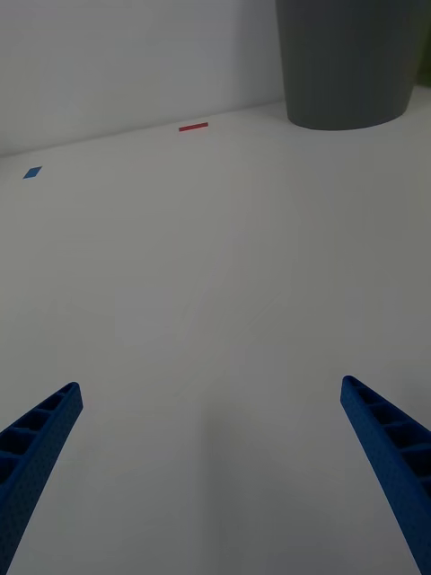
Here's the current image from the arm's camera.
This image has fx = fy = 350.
Which sits further from the lens, the surface at x=214, y=527 or the surface at x=264, y=303?
Options: the surface at x=264, y=303 | the surface at x=214, y=527
the surface at x=264, y=303
Along the viewing direction, how far away is the surface at x=355, y=465?
Options: 0.16 meters | 0.27 meters | 0.09 meters
0.16 meters
Can you see whether the surface at x=281, y=80 or the surface at x=393, y=552 is farther from the camera?
Options: the surface at x=393, y=552 | the surface at x=281, y=80
the surface at x=281, y=80
When you look at this picture and think about how far things are from the camera, which would you say is nearer, the surface at x=114, y=234 or the surface at x=38, y=25?
Options: the surface at x=38, y=25 | the surface at x=114, y=234
the surface at x=114, y=234
